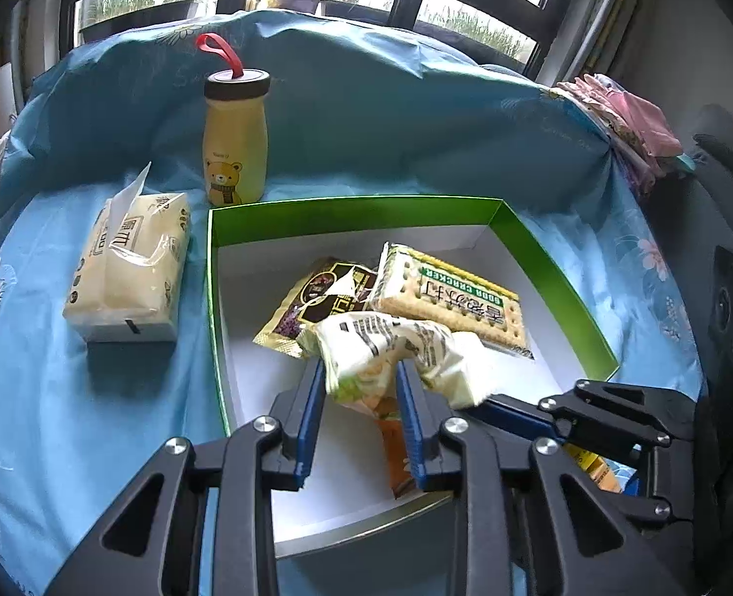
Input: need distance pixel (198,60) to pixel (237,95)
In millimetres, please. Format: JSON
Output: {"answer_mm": 171}
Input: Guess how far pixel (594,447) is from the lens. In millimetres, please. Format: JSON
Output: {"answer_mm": 96}
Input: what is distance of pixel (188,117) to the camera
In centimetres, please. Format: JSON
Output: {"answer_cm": 27.6}
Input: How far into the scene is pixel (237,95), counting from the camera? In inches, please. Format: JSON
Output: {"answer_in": 7.7}
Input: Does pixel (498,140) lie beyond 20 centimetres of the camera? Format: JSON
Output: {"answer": true}
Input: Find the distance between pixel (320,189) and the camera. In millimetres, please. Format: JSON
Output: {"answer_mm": 327}
